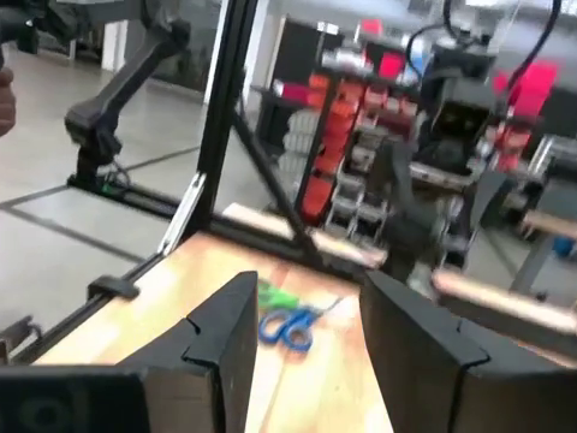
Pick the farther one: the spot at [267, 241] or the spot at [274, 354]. It's the spot at [267, 241].
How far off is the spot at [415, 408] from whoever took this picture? Looks like 74 millimetres.
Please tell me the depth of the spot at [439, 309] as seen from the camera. About 80 millimetres from the camera.
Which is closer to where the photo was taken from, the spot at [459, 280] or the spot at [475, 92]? The spot at [475, 92] sits closer.
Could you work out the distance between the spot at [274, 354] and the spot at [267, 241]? About 277 millimetres.
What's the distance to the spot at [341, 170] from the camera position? I'd estimate 2370 millimetres.
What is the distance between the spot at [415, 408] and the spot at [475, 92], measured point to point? 362 millimetres or so.
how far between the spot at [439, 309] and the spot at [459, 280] Approximately 777 millimetres.
